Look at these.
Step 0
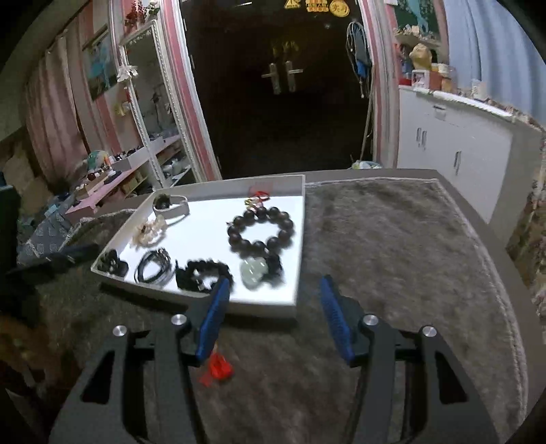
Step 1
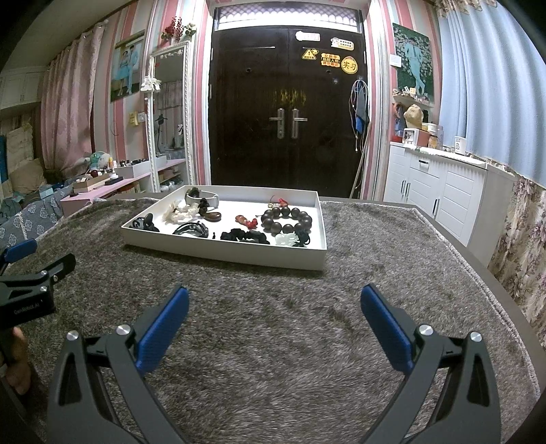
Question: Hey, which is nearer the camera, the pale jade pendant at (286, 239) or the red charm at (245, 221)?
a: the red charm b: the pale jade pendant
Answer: b

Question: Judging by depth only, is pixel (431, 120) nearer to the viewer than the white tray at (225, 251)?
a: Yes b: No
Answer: b

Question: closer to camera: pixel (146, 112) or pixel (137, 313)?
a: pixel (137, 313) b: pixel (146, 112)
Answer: a

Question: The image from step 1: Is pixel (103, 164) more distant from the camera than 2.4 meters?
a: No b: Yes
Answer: a

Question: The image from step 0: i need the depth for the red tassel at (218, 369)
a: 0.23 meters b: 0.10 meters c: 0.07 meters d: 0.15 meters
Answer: d

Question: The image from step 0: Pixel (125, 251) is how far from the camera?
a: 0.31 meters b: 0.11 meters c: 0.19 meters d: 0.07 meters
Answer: a

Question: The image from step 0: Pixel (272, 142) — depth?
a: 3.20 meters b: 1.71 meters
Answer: b

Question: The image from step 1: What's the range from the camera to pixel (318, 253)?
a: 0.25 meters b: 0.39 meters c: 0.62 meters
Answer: a

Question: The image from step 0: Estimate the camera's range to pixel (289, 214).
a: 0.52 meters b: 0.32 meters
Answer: b

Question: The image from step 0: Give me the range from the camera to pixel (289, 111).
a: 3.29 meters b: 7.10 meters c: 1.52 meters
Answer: c

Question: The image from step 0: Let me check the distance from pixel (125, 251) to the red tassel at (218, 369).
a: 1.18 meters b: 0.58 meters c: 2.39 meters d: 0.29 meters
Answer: d

